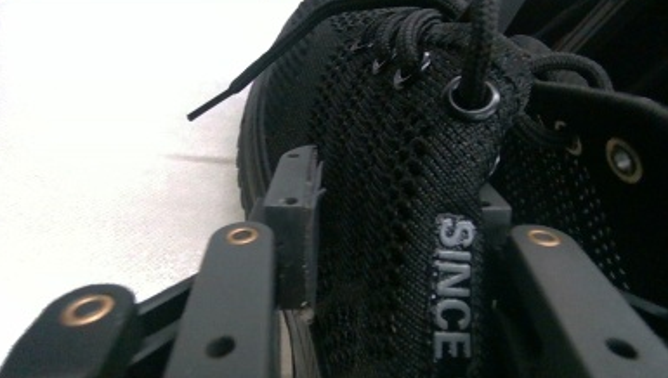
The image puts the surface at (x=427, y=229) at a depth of 7.6 centimetres.
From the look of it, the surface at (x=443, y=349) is 7.0 centimetres from the camera.
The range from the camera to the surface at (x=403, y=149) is 8.2 centimetres.
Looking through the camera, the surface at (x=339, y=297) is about 9.0 centimetres away.
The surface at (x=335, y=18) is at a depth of 11.6 centimetres.
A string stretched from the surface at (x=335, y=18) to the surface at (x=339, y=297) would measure 8.3 centimetres.
